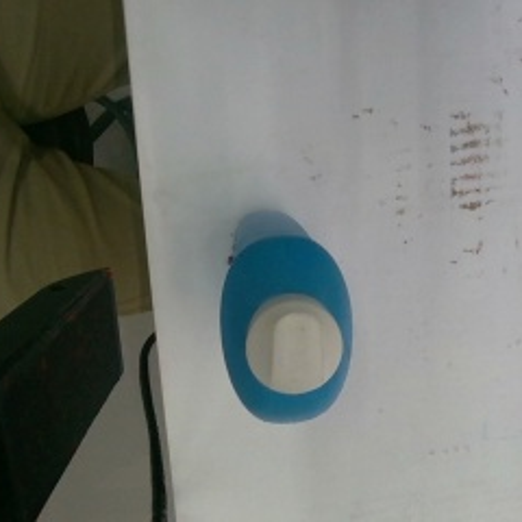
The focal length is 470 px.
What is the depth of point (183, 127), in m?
0.327
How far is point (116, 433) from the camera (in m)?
1.000
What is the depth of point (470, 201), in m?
0.352
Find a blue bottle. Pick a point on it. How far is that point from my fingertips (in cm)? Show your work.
Where the fingertips would meet: pixel (326, 287), depth ≈ 11.2 cm
Blue bottle: pixel (288, 331), depth ≈ 14.8 cm
Forward = object depth − fingertip depth = 14.8 − 11.2 = 3.6 cm
Right of the fingertips ≈ -0.9 cm
Down from the fingertips ≈ 1.6 cm
Distance = √(forward² + right² + down²) = √(3.6² + (-0.9)² + 1.6²) = 4.0 cm
